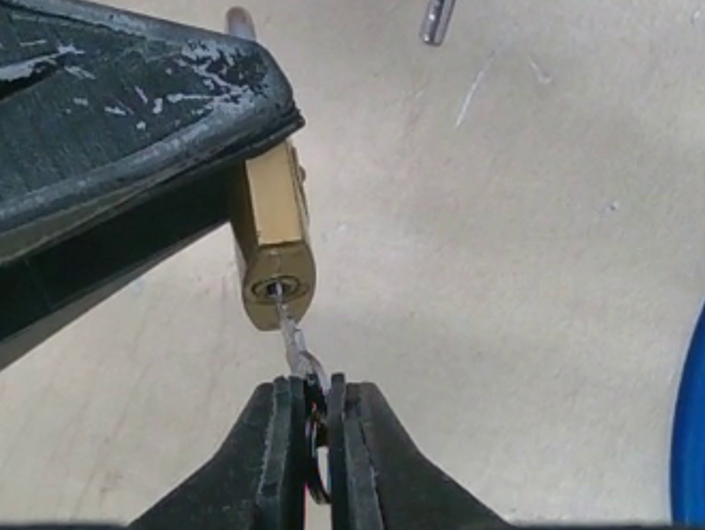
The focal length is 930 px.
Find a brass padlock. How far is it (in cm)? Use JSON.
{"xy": [268, 212], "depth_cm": 14.6}
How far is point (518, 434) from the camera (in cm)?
28.3
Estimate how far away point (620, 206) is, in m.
0.270
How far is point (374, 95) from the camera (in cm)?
31.5
